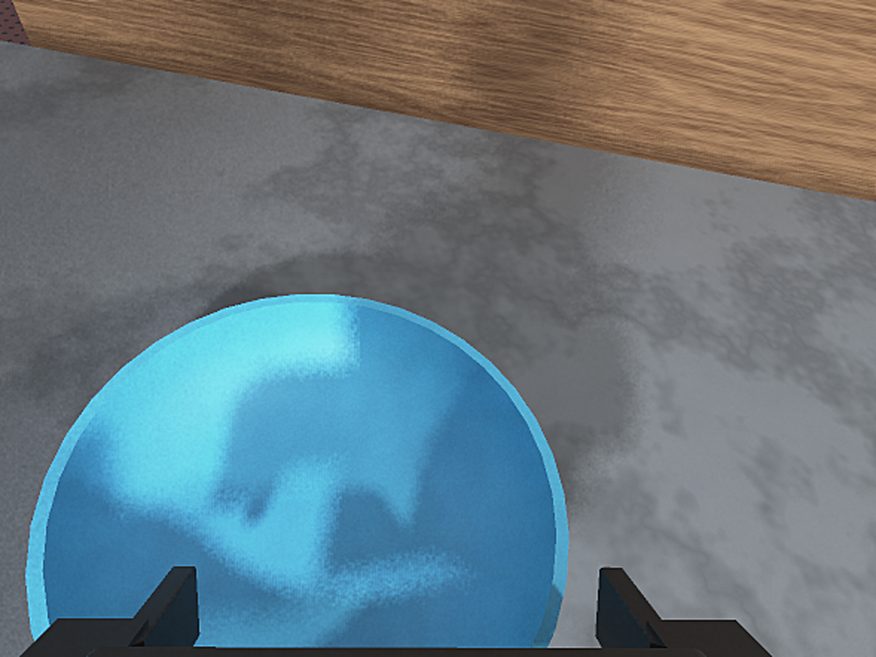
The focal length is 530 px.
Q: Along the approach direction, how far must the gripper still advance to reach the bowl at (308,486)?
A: 4.2 centimeters
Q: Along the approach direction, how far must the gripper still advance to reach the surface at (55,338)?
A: 7.1 centimeters
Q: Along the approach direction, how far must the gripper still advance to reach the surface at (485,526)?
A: 3.3 centimeters
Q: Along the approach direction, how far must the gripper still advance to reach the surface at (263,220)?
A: 12.0 centimeters
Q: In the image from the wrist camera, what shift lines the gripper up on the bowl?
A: 2.5 centimeters to the left / 0.7 centimeters up
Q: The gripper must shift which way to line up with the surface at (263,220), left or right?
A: left
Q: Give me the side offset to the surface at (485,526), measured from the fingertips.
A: 2.3 centimeters to the right
